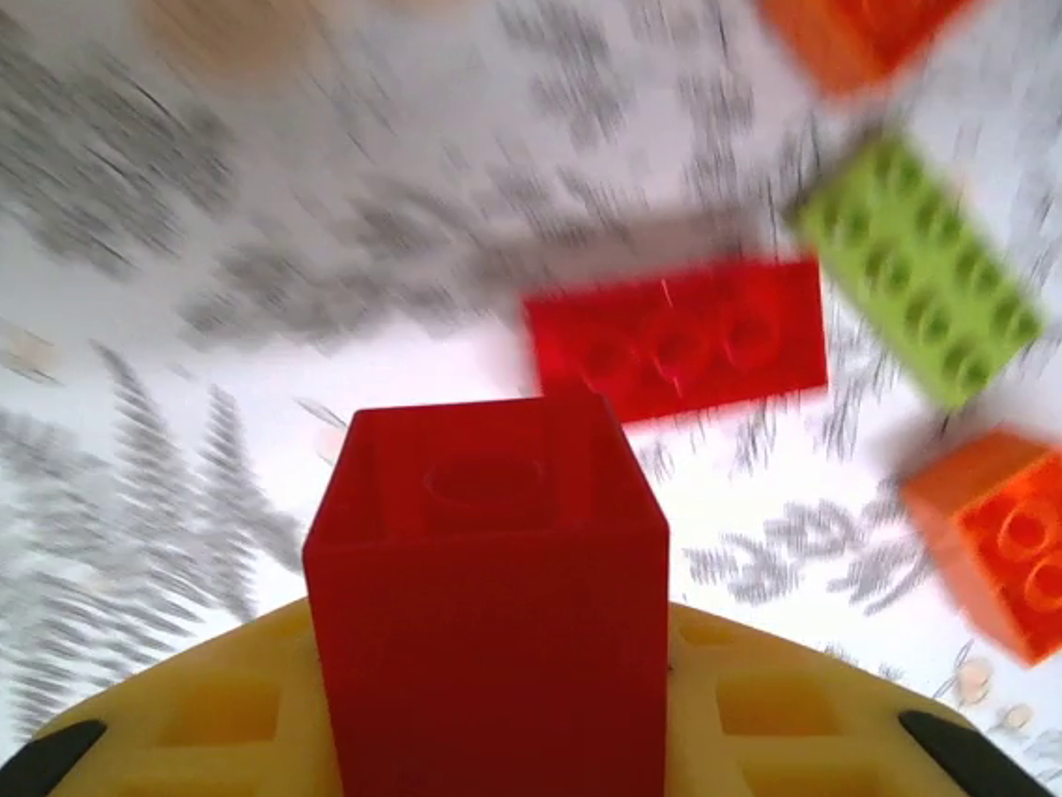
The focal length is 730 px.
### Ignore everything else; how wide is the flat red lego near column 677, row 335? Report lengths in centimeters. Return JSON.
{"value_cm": 3.1}

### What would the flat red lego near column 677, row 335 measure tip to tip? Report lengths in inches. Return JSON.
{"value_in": 2.5}

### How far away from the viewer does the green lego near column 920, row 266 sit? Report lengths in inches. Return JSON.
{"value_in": 6.6}

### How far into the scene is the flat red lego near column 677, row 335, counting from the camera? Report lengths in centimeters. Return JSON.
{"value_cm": 15.6}

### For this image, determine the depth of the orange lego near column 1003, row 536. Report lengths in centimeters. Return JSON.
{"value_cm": 17.1}

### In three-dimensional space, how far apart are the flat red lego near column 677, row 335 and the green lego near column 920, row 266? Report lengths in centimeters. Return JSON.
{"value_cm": 6.4}

